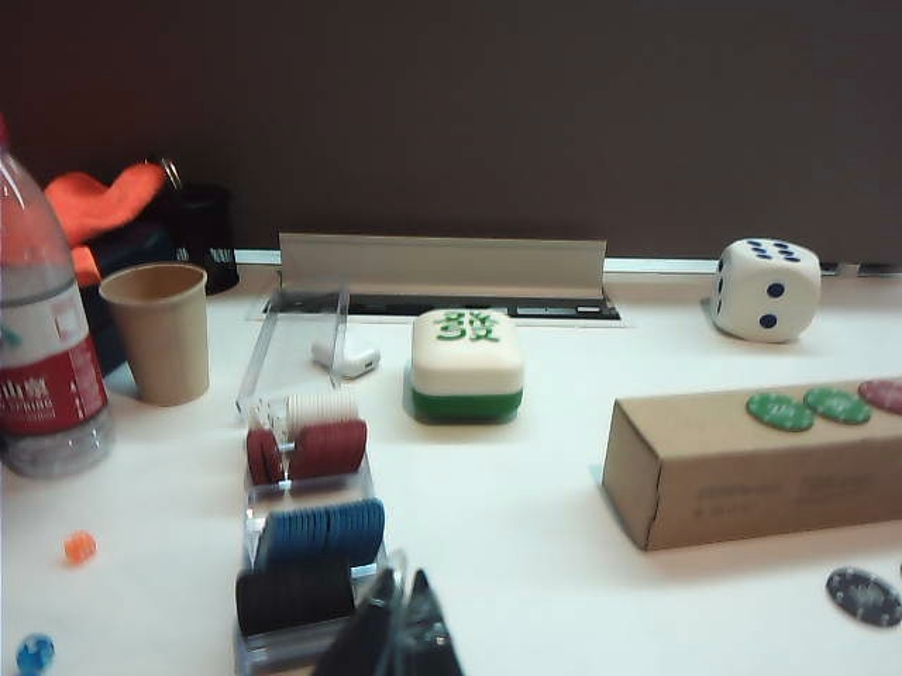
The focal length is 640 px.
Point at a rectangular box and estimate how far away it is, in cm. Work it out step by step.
Location: (699, 472)
Edge pixels: (747, 391), (759, 535)
Apparent span = sqrt((759 - 747)^2 + (535 - 391)^2) = 144 px
Real span ≈ 9.0 cm
Distance from the camera = focal length * real span / apparent span = 640 * 9.0 / 144 = 40.0 cm
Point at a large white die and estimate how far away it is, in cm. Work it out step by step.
Location: (765, 296)
Edge pixels: (760, 341), (772, 239)
Apparent span = sqrt((772 - 760)^2 + (341 - 239)^2) = 103 px
Real span ≈ 10.6 cm
Distance from the camera = focal length * real span / apparent span = 640 * 10.6 / 103 = 65.9 cm
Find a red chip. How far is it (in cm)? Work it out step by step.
Location: (264, 458)
Edge pixels: (259, 428), (268, 484)
Apparent span = sqrt((268 - 259)^2 + (484 - 428)^2) = 57 px
Real span ≈ 3.5 cm
Distance from the camera = focal length * real span / apparent span = 640 * 3.5 / 57 = 39.3 cm
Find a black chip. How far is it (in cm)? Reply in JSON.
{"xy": [860, 592], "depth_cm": 36.0}
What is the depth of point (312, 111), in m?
0.68
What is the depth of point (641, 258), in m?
0.77
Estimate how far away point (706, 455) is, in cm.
36.1
